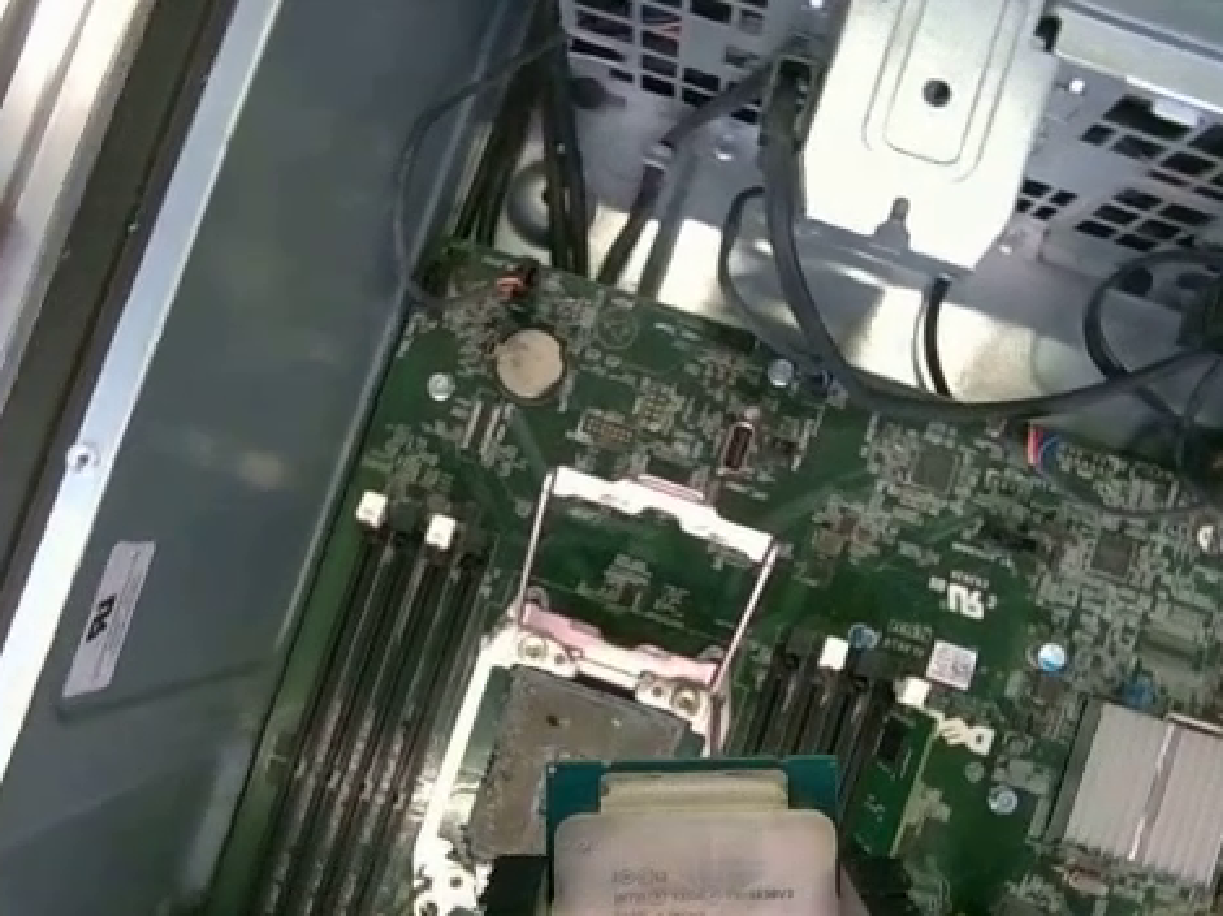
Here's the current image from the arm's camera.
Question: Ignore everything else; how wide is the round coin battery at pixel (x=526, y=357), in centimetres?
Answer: approx. 2.0 cm

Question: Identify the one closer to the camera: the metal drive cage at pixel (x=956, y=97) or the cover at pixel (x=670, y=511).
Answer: the metal drive cage

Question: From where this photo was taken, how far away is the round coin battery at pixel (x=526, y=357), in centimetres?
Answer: approx. 30.1 cm

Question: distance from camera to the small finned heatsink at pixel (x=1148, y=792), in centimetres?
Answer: approx. 28.9 cm

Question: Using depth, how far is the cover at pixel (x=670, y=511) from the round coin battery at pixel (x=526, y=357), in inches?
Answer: approx. 2.4 in

